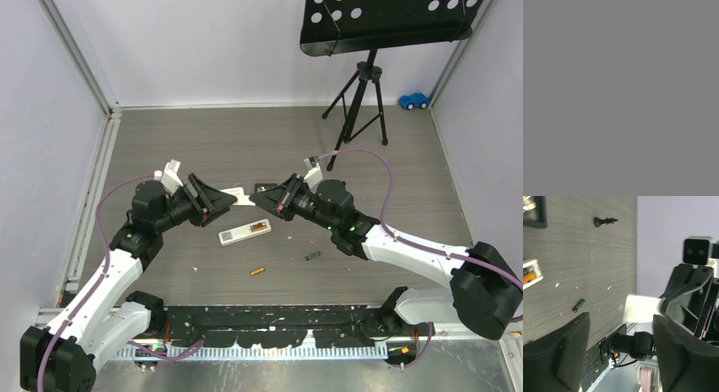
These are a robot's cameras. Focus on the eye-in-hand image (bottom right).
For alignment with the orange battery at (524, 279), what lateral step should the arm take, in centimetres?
14.8 centimetres left.
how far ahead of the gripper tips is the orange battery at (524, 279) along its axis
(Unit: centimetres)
~10.8 centimetres.
